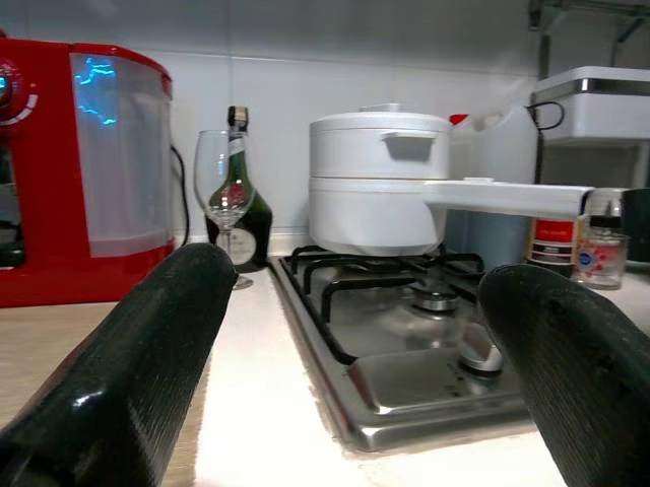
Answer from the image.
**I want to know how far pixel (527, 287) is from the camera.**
83 mm

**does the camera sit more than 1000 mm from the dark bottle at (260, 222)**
no

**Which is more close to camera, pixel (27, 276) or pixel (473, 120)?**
pixel (27, 276)

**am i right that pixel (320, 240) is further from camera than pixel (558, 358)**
yes

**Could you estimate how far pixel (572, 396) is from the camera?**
69 mm

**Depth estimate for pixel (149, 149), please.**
470 mm

